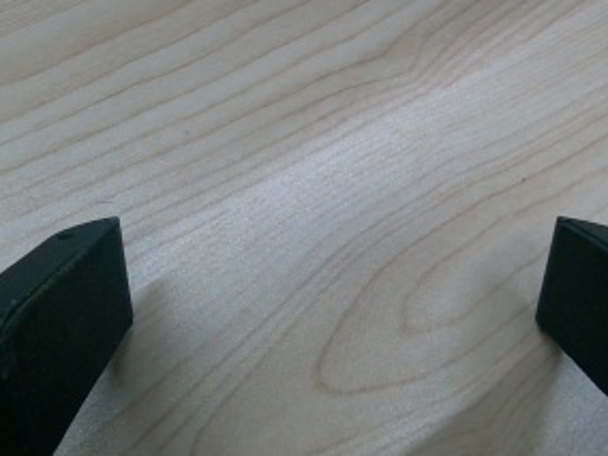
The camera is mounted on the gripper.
Which one is less deep in the scene, the surface at (523, 414) or the surface at (403, 88)?
=> The surface at (523, 414), by the look of it.
Estimate the distance from the camera to the surface at (65, 202). Roughly is fine.
=> The camera is 9 cm from the surface at (65, 202).
How far is the surface at (529, 13) from me, looking through this camera? Roughly is fine.
=> Maybe 12 cm.
What's the depth to the surface at (260, 3)? Roughly is fine.
=> 12 cm.
